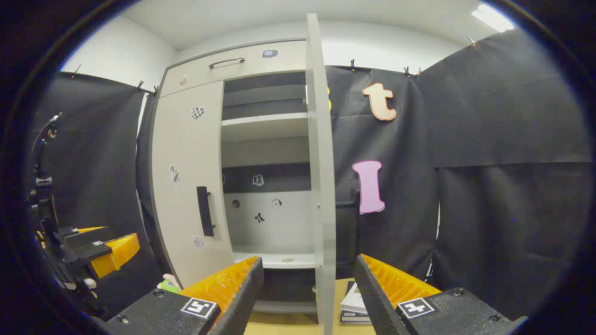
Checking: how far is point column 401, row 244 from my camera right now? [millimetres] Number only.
956
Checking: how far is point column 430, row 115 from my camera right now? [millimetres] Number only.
972
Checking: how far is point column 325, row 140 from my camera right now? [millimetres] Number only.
187
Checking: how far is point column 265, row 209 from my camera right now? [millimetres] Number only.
798
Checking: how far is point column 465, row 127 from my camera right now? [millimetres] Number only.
712
